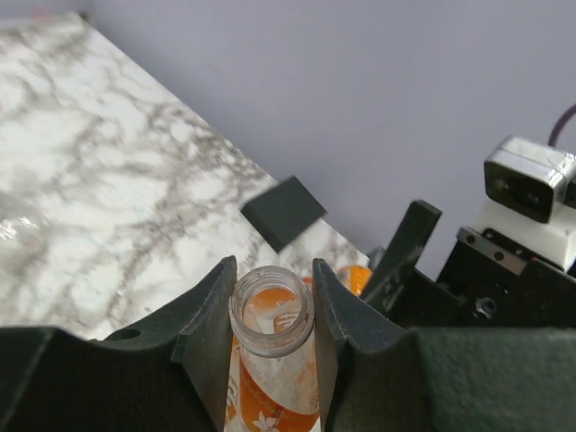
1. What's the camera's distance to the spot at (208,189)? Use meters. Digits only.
0.598
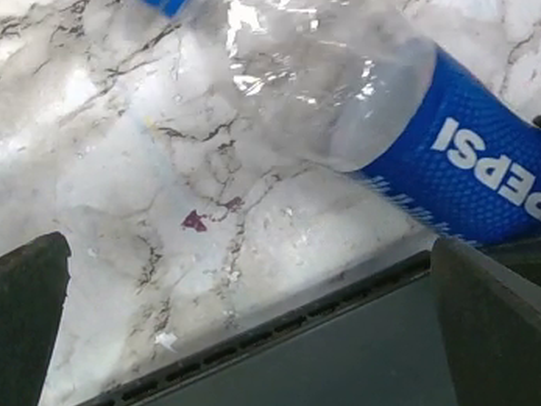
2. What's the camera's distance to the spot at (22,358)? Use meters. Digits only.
0.124
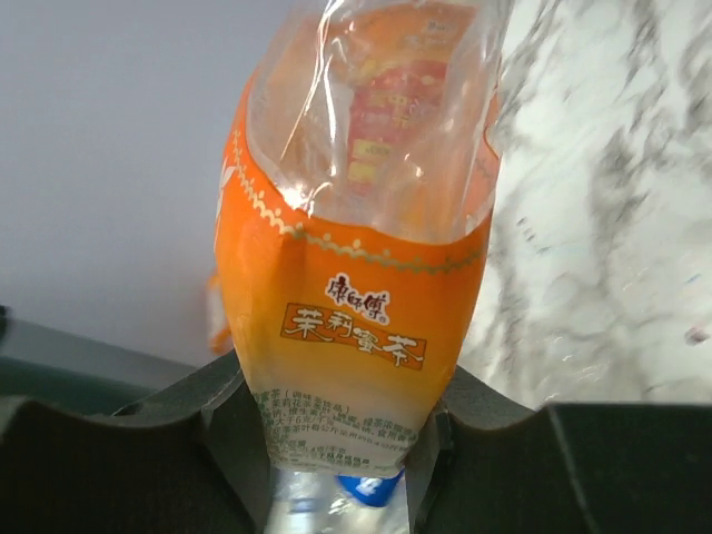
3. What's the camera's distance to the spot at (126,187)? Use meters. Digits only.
0.582
